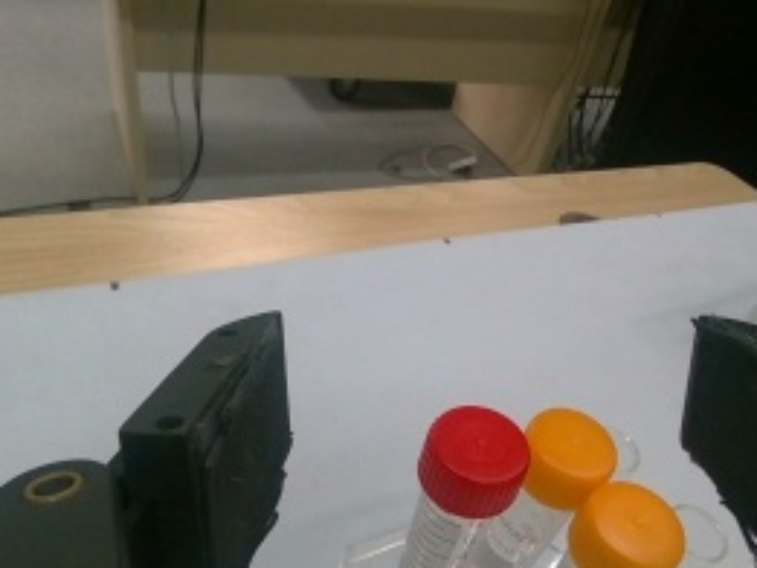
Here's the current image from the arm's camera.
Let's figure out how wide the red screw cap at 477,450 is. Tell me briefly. Approximately 19 mm.
